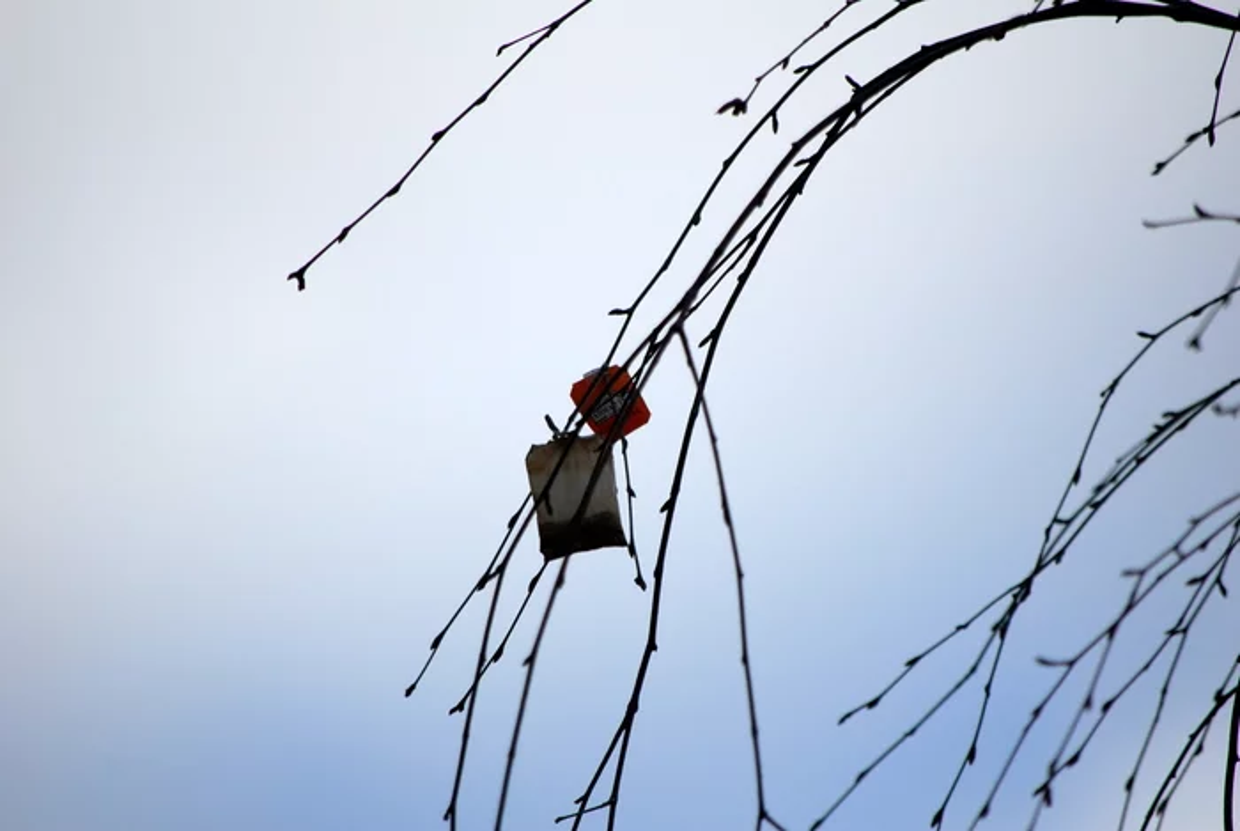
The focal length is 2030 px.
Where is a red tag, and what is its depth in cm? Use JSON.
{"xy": [610, 401], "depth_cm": 77.0}
